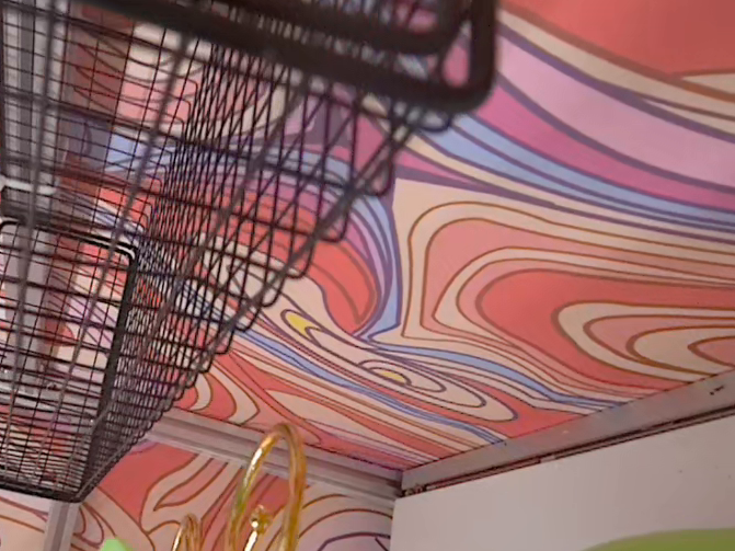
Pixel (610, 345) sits 56.7 cm from the camera.
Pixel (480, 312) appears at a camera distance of 55.6 cm.
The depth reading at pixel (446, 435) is 78.1 cm.
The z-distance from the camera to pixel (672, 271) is 48.1 cm.
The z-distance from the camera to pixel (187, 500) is 82.7 cm.
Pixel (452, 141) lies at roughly 40.7 cm from the camera.
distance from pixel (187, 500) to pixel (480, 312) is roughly 44.9 cm
